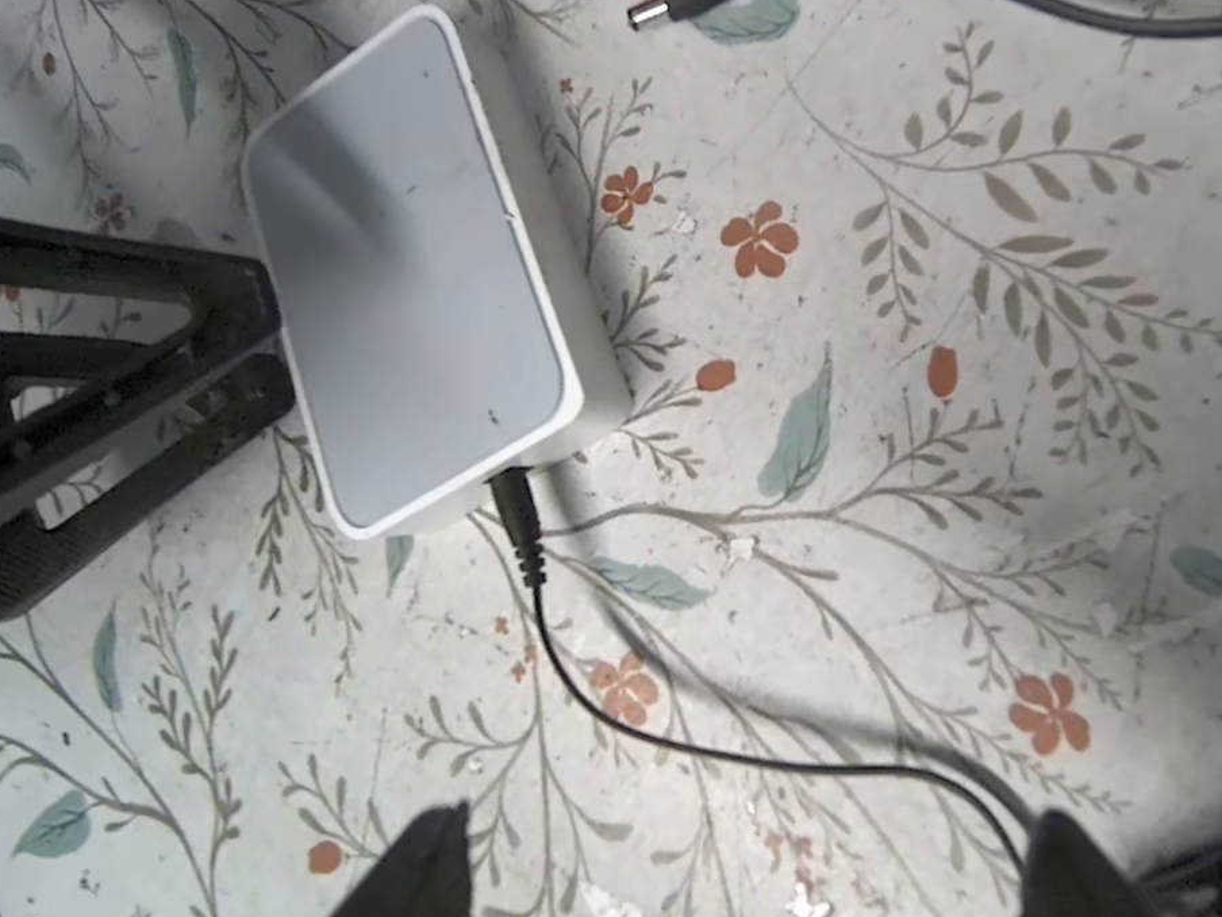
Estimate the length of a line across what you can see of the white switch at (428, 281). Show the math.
Real size ≈ 10.6 cm
Endpoints: (362, 45), (486, 482)
Size in the image = √((486 − 362)² + (482 − 45)²) = 454 px
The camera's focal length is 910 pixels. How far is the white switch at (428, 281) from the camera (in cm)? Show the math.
Distance from the camera = focal length × real size / size in the image = 910 × 10.6 / 454 = 21.2 cm
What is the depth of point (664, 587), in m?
0.199
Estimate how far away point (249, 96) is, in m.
0.263
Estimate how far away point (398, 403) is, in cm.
20.7
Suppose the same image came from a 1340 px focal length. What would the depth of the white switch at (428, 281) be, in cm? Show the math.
Distance from the camera = focal length × real size / size in the image = 1340 × 10.6 / 454 = 31.3 cm
